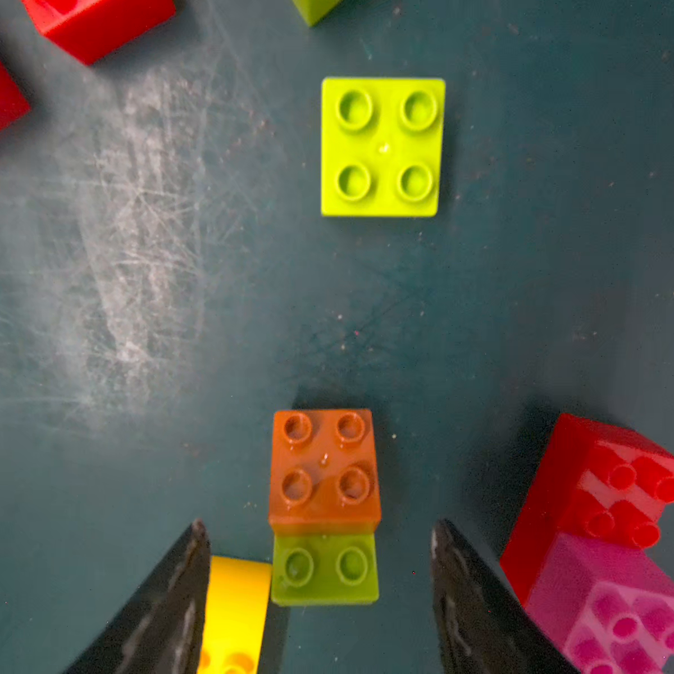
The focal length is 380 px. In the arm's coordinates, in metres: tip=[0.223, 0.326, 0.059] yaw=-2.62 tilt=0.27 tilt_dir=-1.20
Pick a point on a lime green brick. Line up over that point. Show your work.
Lime green brick: at (324, 569)
Spot straight below the gripper: (307, 518)
Offset right in the picture ≈ 0.005 m
Offset up in the picture ≈ -0.015 m
Picture right, in the arm's axes = (cos(yaw), sin(yaw)) = (cos(-2.62), sin(-2.62)) = (-0.867, -0.498)
Picture up, in the arm's axes = (-sin(yaw), cos(yaw)) = (0.498, -0.867)
Move = offset right × picture right + offset up × picture up = 0.005 × (-0.867, -0.498) + (-0.015) × (0.498, -0.867) = (-0.012, 0.011) m
New position = tip + move = (0.223, 0.326) + (-0.012, 0.011) = (0.211, 0.337) m
Distance to move = √((-0.012)² + 0.011²) = 0.016 m
Lined up to begin with (within 0.02 m)? 0.016 < 0.02, so yes
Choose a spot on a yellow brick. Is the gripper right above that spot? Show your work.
Yellow brick: at (236, 602)
Spot straight below the gripper: (307, 518)
Offset right in the picture ≈ -0.026 m
Offset up in the picture ≈ -0.055 m
Picture right, in the arm's axes = (cos(yaw), sin(yaw)) = (cos(-2.62), sin(-2.62)) = (-0.867, -0.498)
Picture up, in the arm's axes = (-sin(yaw), cos(yaw)) = (0.498, -0.867)
Move = offset right × picture right + offset up × picture up = -0.026 × (-0.867, -0.498) + (-0.055) × (0.498, -0.867) = (-0.005, 0.061) m
New position = tip + move = (0.223, 0.326) + (-0.005, 0.061) = (0.218, 0.387) m
Distance to move = √((-0.005)² + 0.061²) = 0.061 m
Lined up (within 0.02 m)? 0.061 ≥ 0.02, so no
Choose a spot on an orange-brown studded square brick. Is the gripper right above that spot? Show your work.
Orange-brown studded square brick: at (324, 467)
Spot straight below the gripper: (307, 518)
Offset right in the picture ≈ 0.005 m
Offset up in the picture ≈ 0.009 m
Picture right, in the arm's axes = (cos(yaw), sin(yaw)) = (cos(-2.62), sin(-2.62)) = (-0.867, -0.498)
Picture up, in the arm's axes = (-sin(yaw), cos(yaw)) = (0.498, -0.867)
Move = offset right × picture right + offset up × picture up = 0.005 × (-0.867, -0.498) + 0.009 × (0.498, -0.867) = (0.000, -0.010) m
New position = tip + move = (0.223, 0.326) + (0.000, -0.010) = (0.223, 0.316) m
Distance to move = √(0.000² + (-0.010)²) = 0.010 m
Lined up (within 0.02 m)? 0.010 < 0.02, so yes
